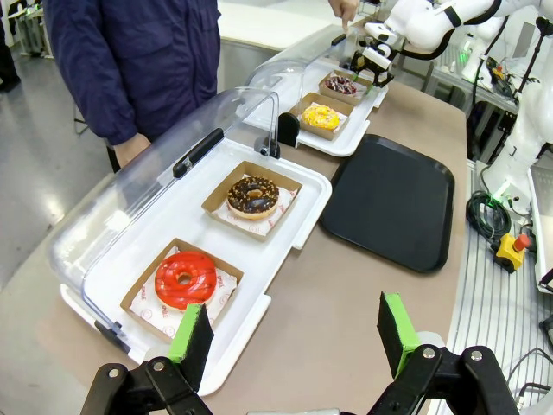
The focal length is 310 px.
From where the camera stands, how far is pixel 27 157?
1.83m

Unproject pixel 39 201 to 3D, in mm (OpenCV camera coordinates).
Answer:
(-1511, -71, 1596)

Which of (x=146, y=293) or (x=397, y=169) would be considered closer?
(x=146, y=293)

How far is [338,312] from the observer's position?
45.9 cm

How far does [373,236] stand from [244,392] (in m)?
0.35

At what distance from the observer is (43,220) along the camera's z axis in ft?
4.95

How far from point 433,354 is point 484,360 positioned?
19 mm

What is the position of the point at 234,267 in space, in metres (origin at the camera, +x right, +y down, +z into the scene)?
(-0.062, 0.082, 0.458)

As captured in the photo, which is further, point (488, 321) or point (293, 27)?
point (293, 27)

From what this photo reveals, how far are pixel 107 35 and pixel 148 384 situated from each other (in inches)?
25.03

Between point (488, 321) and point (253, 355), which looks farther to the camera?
point (488, 321)

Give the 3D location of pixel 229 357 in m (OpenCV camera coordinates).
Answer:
(-0.063, 0.195, 0.388)

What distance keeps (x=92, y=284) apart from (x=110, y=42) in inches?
18.05

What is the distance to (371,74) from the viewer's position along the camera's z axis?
3.149 ft

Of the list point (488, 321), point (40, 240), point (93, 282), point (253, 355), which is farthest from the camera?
point (40, 240)

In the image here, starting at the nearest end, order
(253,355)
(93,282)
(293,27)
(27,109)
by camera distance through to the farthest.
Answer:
(253,355) → (93,282) → (293,27) → (27,109)

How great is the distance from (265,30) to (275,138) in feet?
3.04

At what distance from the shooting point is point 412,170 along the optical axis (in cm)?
68.8

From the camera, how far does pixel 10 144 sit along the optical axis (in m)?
1.92

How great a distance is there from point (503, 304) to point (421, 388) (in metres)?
0.78

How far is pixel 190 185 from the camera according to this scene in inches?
23.42

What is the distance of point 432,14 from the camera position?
603 mm

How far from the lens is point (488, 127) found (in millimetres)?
1942
